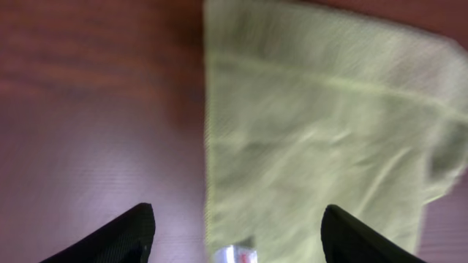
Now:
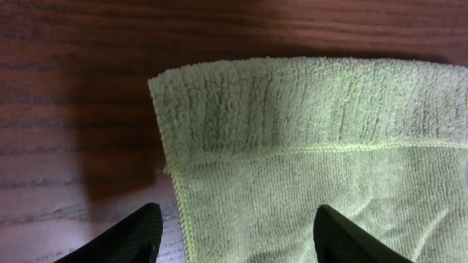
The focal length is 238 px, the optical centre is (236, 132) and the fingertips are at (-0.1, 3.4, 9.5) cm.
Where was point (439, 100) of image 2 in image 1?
[416, 63]
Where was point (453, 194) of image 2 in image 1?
[414, 138]
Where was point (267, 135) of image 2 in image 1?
[276, 53]
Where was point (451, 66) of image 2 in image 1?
[431, 36]
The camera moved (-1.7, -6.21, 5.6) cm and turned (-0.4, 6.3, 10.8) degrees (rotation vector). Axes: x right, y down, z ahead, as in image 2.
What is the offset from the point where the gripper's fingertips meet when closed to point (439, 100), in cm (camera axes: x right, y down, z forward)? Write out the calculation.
Same point in image 1: (416, 63)
Lens distortion: small
With the camera's turn undone = (416, 63) rotated by (0.4, -6.3, -10.8) degrees = (364, 38)
Disparity in x = 364 − 439 = -75 px
Pixels from centre = 364 − 236 = 128 px
Depth = (focal length × move right − pixels from centre × move ahead) / disparity = (238 × (-1.7) − 128 × 5.6) / (-75) = (-404.6 − 716.8) / (-75) = -1121.4 / (-75) = 15.0 cm
Right of the camera ≈ 13.0 cm
Down from the camera ≈ -2.0 cm
From the fingertips = (right, down, depth) − fingertips = (13.0, -2.0, 15.0) − (-0.1, 3.4, 9.5) = (13.1, -5.4, 5.5) cm
Would the fingertips close on that exact spot? no
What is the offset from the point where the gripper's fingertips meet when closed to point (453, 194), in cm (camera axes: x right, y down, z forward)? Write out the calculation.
Same point in image 1: (414, 138)
Lens distortion: small
With the camera's turn undone = (414, 138) rotated by (0.4, -6.3, -10.8) degrees = (374, 107)
Disparity in y = 107 − 194 = -87 px
Pixels from centre = 107 − 132 = -25 px
Depth = (focal length × move down − pixels from centre × move ahead) / disparity = (238 × (-6.21) − (-25) × 5.6) / (-87) = (-1477.98 − (-140)) / (-87) = -1337.98 / (-87) = 15.4 cm
Right of the camera ≈ 14.2 cm
Down from the camera ≈ 4.1 cm
From the fingertips = (right, down, depth) − fingertips = (14.2, 4.1, 15.4) − (-0.1, 3.4, 9.5) = (14.3, 0.7, 5.9) cm
Would the fingertips close on that exact spot? no
